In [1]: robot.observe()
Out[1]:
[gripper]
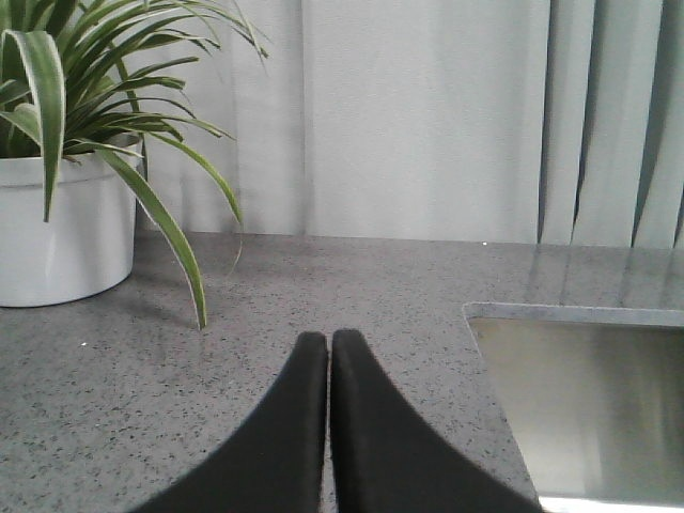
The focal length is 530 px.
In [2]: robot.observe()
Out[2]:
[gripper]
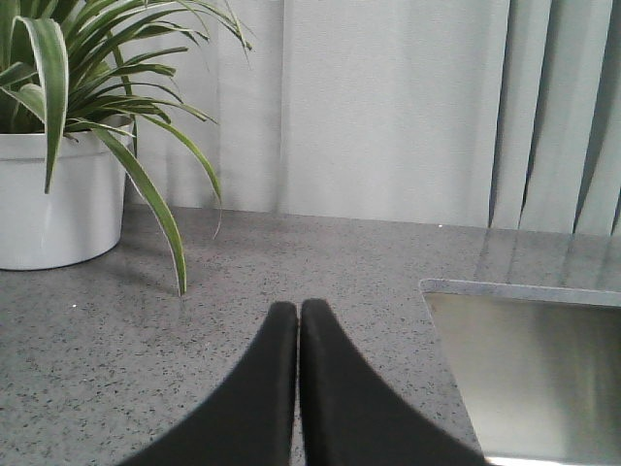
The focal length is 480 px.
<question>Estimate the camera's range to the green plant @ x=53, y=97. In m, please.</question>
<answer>0.311</answer>
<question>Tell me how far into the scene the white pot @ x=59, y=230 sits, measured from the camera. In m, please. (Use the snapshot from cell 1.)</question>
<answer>0.457</answer>
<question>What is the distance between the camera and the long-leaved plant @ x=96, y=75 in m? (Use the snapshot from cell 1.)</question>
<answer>0.481</answer>
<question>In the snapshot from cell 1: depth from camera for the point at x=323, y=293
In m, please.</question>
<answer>0.502</answer>
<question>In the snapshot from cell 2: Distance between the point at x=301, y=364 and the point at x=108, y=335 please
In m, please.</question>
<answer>0.310</answer>
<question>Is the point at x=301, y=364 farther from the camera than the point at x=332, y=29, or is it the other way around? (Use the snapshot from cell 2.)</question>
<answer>point at x=332, y=29</answer>
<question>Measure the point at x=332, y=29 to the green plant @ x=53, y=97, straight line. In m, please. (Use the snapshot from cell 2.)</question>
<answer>0.374</answer>
